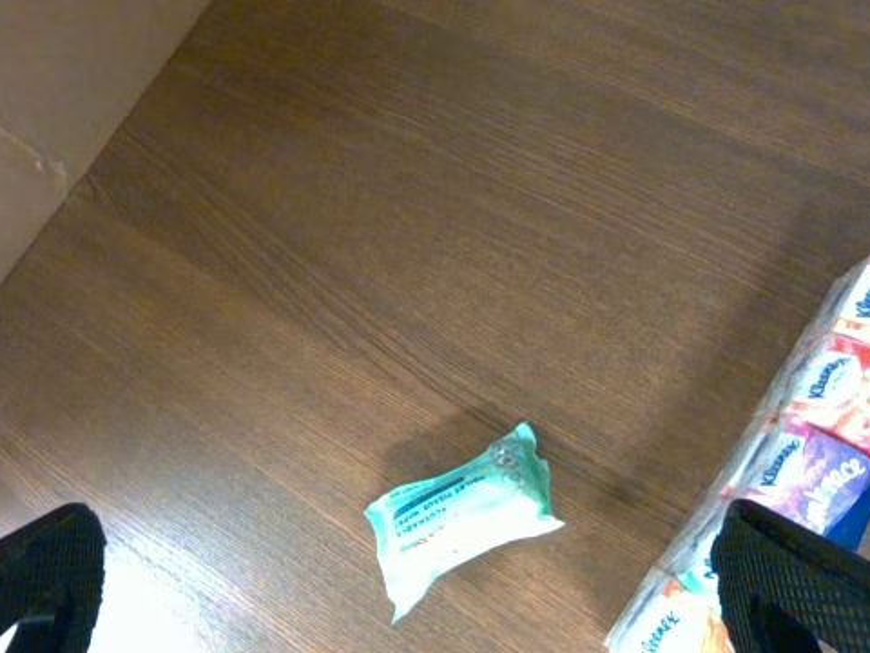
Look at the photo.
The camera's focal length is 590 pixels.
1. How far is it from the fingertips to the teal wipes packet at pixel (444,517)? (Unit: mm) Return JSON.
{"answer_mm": 261}
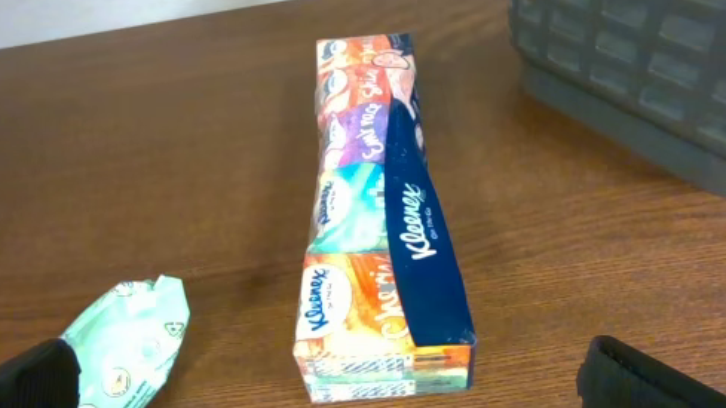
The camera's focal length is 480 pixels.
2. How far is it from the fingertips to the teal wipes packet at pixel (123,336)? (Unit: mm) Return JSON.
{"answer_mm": 174}
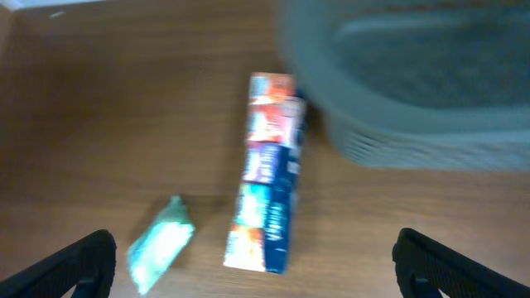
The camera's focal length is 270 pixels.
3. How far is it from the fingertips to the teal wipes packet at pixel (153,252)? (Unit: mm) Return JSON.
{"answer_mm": 325}
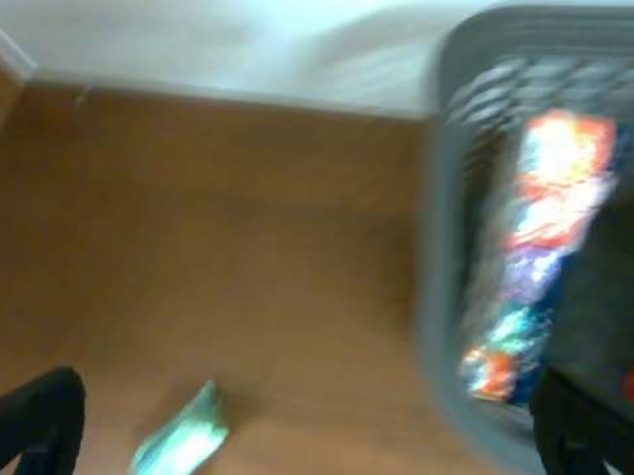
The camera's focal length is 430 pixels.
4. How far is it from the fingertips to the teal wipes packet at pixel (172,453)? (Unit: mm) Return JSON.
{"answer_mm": 418}
